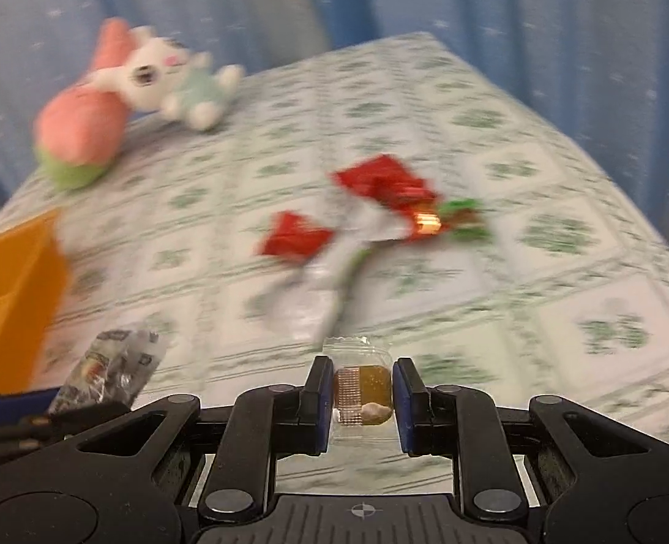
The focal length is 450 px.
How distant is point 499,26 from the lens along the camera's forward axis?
0.710 m

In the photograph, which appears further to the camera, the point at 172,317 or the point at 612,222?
the point at 172,317

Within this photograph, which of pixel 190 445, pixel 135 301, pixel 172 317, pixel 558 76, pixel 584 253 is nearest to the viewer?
pixel 190 445

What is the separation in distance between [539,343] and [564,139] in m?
0.221

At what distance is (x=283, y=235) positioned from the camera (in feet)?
1.072

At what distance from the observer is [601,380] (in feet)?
0.674

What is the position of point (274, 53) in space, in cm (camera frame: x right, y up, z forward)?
(-11.0, 38.4, 74.3)

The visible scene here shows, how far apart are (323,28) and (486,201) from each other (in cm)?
52.0

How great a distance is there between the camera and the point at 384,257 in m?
0.319

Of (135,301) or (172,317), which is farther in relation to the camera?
(135,301)

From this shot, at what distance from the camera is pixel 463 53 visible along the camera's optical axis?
73.9 cm

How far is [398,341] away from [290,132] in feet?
1.048

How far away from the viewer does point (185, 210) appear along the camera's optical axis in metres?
0.440

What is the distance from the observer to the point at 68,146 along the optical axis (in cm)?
50.5

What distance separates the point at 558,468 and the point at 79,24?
3.602 feet

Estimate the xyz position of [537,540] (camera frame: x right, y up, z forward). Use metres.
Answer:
(0.026, -0.036, 0.049)

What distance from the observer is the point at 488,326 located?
0.833ft

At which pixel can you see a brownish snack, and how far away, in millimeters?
[364,390], 129 millimeters
